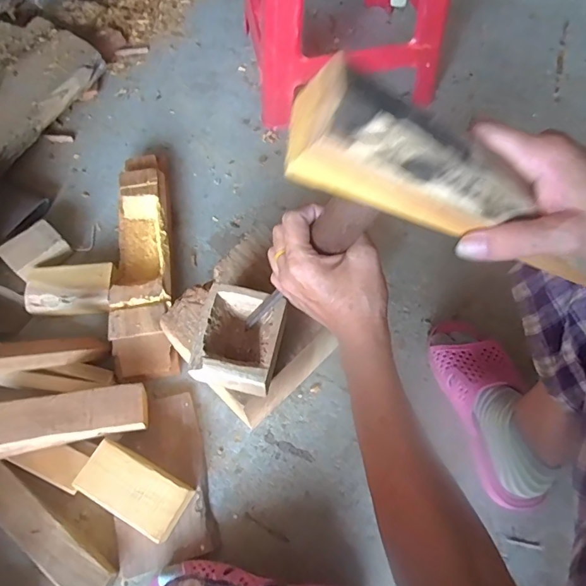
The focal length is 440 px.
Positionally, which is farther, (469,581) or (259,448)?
(259,448)

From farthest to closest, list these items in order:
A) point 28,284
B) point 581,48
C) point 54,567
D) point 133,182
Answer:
point 581,48
point 133,182
point 28,284
point 54,567

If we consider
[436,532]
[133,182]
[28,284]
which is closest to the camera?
[436,532]

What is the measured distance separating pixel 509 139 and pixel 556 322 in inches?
11.13

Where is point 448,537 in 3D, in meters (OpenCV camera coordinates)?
(0.098, 0.155, 0.278)

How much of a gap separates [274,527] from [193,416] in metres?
0.178

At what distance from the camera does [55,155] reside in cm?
85.5

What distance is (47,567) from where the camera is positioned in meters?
0.508

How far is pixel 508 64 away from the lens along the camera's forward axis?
94.8cm

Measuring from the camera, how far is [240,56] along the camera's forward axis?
3.245ft

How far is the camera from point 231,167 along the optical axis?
2.728ft

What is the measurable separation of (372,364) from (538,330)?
0.253 metres

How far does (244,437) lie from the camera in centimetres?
60.5

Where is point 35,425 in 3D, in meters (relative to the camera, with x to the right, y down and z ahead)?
(-0.311, 0.160, 0.532)

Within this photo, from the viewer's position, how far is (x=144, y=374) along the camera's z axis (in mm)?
622

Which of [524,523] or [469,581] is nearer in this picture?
[469,581]

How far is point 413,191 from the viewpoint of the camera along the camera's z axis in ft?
0.775

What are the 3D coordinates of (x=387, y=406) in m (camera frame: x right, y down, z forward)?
(0.068, 0.082, 0.318)

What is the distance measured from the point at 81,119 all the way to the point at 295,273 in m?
0.781

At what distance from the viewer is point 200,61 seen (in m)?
0.980

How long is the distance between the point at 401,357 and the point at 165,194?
474 millimetres

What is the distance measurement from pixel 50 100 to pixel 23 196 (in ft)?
0.702

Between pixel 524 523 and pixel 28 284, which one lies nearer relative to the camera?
pixel 524 523
